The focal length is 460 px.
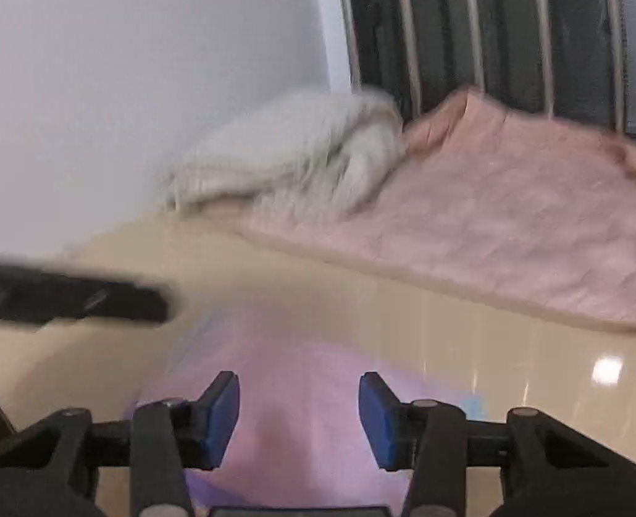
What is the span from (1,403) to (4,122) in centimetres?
42.8

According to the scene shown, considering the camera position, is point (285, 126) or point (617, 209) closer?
point (617, 209)

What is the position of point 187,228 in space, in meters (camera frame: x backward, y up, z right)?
(-0.573, 0.038, -0.167)

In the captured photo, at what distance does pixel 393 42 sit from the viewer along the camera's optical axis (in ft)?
3.035

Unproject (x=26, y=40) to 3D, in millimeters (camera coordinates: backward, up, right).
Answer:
(-503, 314, -408)

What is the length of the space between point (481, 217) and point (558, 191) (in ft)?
0.497

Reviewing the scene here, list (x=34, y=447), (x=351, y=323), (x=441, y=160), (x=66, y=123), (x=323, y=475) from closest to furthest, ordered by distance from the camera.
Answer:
(x=34, y=447), (x=323, y=475), (x=351, y=323), (x=66, y=123), (x=441, y=160)

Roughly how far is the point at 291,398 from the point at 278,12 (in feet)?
2.908

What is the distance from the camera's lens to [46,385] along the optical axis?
29.2cm

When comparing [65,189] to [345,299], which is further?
[65,189]

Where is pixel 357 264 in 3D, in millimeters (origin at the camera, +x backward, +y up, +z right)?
(-421, -5, 36)

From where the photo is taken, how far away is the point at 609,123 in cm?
71.0

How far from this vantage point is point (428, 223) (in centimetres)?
47.6

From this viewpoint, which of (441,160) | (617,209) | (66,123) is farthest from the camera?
(441,160)

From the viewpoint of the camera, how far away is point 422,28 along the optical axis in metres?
0.827

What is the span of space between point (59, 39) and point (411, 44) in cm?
64.0

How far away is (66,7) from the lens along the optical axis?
535 mm

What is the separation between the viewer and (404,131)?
0.807m

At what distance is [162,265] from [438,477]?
0.449 meters

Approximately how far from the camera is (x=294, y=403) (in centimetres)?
25.3

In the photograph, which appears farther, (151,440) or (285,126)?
(285,126)

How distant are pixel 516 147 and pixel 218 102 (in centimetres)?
55.0

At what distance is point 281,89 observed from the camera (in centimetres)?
94.6
